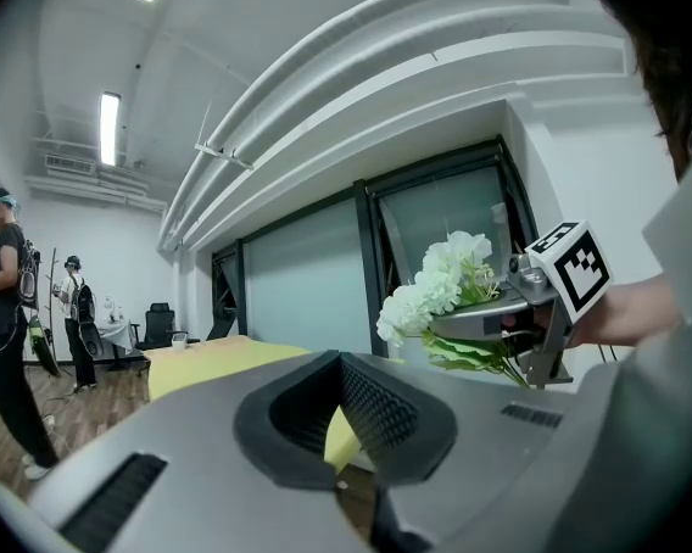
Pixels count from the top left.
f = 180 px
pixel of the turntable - Not in frame.
flowers position in the image - (444, 291)
